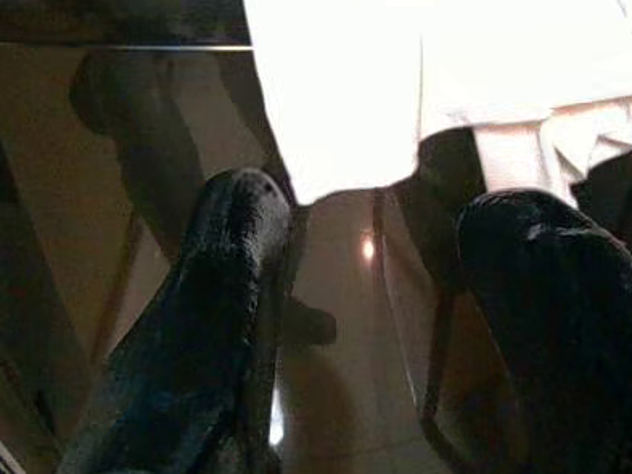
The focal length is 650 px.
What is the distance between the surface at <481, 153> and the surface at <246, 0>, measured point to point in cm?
14.0 cm.
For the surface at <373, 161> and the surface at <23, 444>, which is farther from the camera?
The surface at <23, 444>.
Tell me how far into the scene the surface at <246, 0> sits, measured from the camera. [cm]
30.5 cm.
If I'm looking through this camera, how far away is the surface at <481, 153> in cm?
32.6 cm.
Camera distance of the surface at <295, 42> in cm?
30.7 cm.
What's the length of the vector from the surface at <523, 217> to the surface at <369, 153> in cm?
23.7 cm.
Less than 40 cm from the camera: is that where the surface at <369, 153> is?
Yep.
